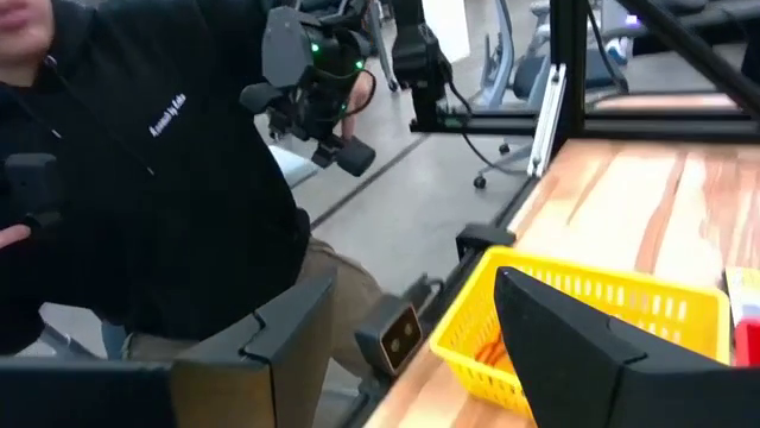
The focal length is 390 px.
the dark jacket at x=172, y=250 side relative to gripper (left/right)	Left.
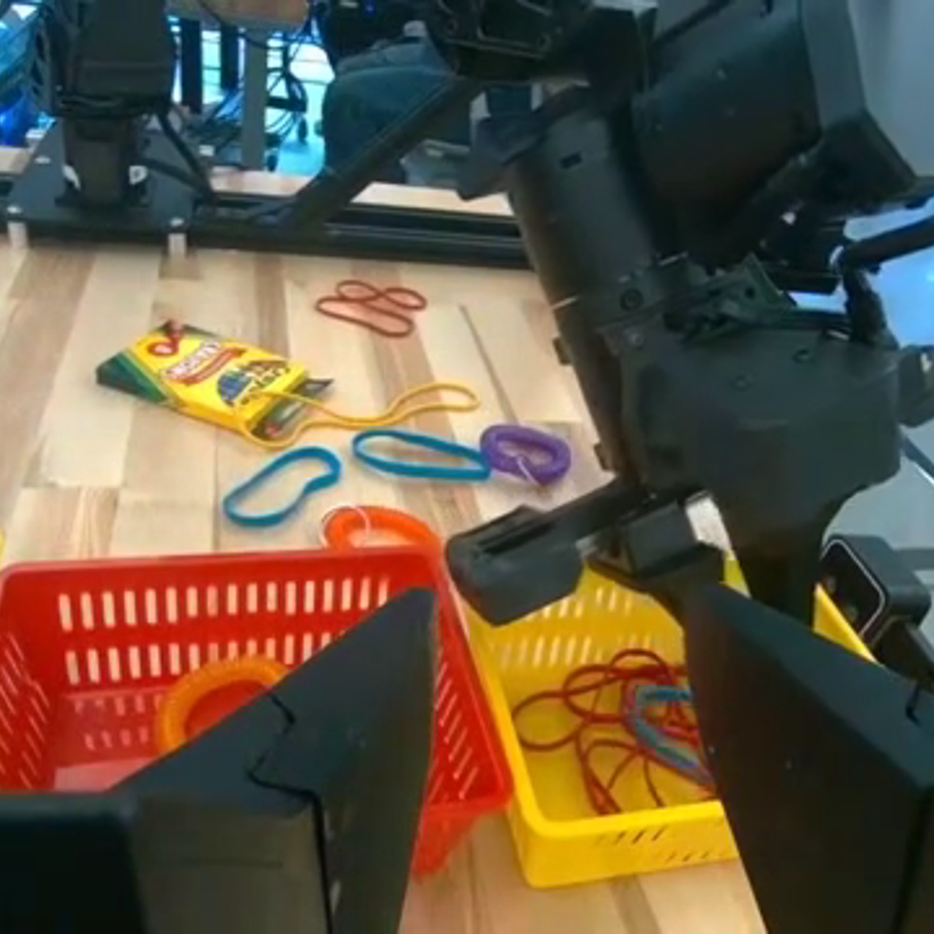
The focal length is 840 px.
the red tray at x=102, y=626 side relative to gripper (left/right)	Left.
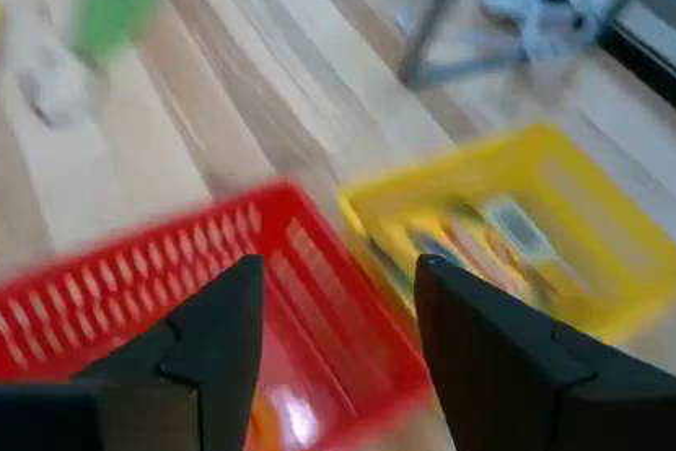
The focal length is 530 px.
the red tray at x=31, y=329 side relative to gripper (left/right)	Left.
